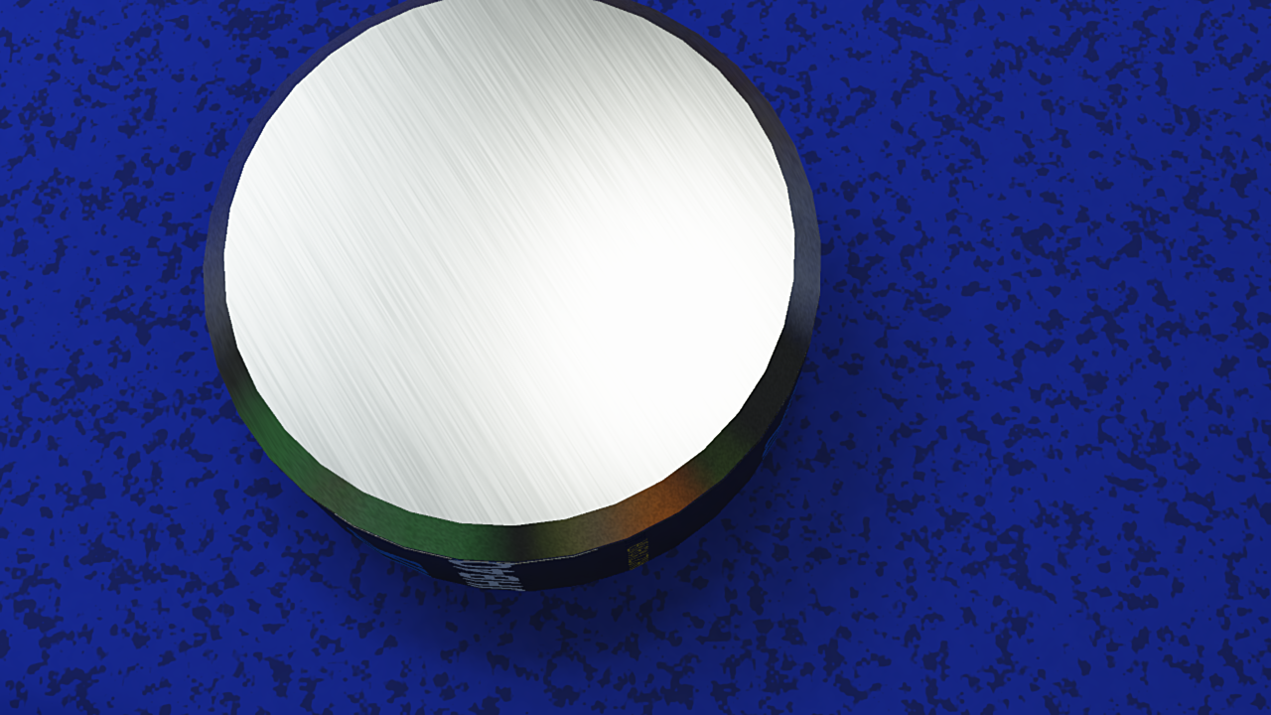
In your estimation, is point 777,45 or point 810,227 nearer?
point 810,227

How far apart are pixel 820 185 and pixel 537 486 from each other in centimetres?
7.9

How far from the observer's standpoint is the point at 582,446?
0.651ft

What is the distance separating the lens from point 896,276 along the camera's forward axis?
24.2 centimetres

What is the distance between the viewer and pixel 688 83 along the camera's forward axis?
21.3 centimetres

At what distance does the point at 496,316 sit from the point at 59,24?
107 mm

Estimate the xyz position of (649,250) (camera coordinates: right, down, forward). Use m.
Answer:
(0.002, -0.014, 0.206)

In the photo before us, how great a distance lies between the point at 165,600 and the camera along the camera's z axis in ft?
0.750

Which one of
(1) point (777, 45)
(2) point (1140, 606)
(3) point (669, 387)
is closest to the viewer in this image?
(3) point (669, 387)

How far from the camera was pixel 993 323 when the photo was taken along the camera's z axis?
0.785 feet

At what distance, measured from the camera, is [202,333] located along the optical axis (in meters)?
0.241

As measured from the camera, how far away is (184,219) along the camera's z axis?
0.808 ft

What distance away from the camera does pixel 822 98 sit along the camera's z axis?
0.251 meters

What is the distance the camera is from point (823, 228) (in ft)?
0.802

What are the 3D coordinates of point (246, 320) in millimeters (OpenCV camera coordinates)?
(-52, -5, 204)

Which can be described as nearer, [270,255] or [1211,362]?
[270,255]

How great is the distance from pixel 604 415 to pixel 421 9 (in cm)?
6.5

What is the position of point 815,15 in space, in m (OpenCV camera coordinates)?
(0.030, -0.057, 0.255)

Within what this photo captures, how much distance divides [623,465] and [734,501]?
0.039 metres

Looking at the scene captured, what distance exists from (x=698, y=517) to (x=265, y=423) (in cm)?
6.1

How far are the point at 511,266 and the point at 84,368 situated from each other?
78 millimetres

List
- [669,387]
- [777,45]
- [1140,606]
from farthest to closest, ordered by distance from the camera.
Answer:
[777,45]
[1140,606]
[669,387]

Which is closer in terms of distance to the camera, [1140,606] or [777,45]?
[1140,606]
